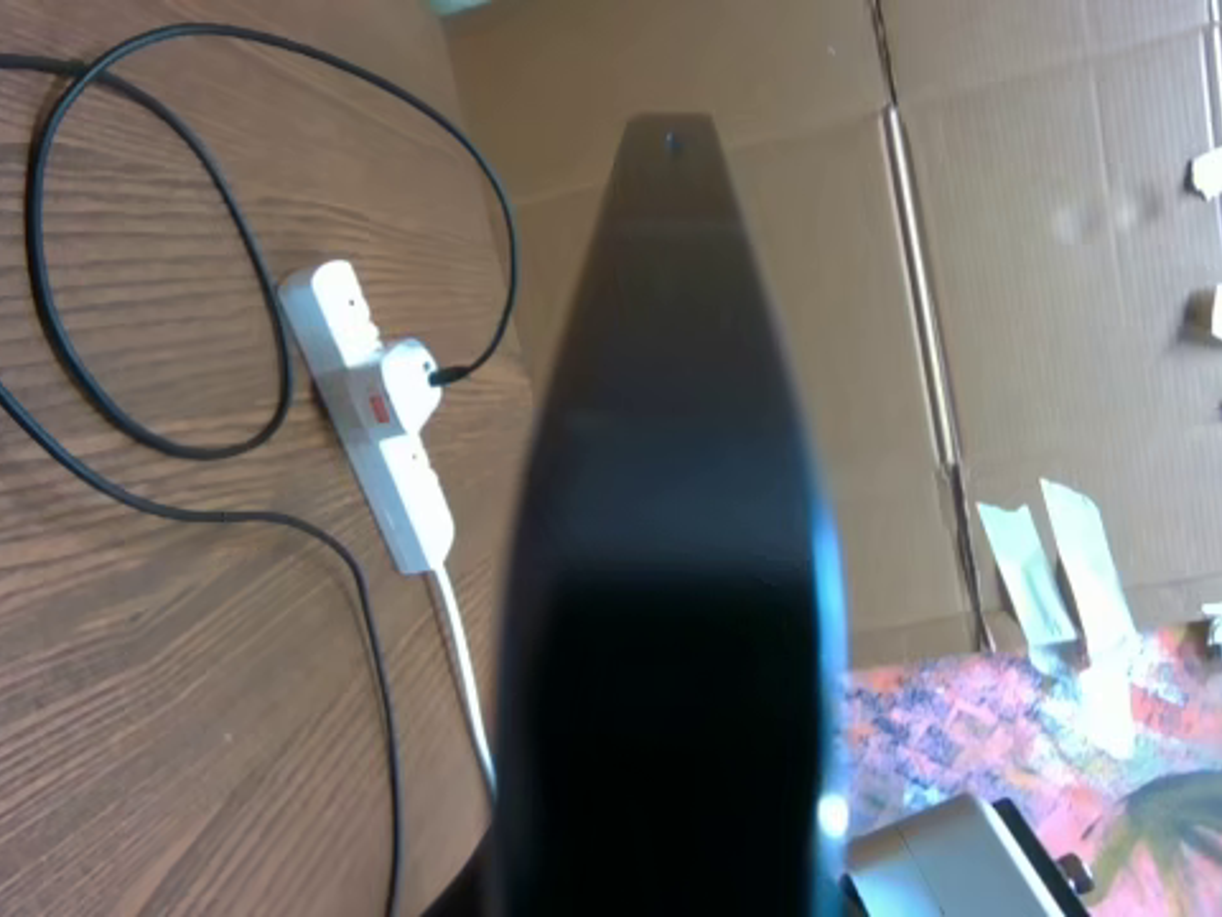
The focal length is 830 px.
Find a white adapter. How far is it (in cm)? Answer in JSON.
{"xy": [378, 393], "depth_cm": 48.1}
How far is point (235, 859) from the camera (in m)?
0.353
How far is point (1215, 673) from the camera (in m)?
0.904
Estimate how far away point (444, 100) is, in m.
0.846
